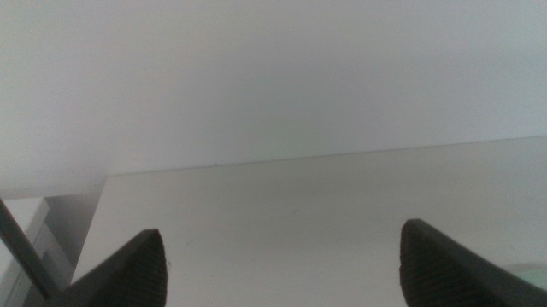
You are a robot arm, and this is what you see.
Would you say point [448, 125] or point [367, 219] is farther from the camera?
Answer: Point [448, 125]
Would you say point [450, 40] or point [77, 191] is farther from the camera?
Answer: Point [77, 191]
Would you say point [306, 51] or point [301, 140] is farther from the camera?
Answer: Point [301, 140]
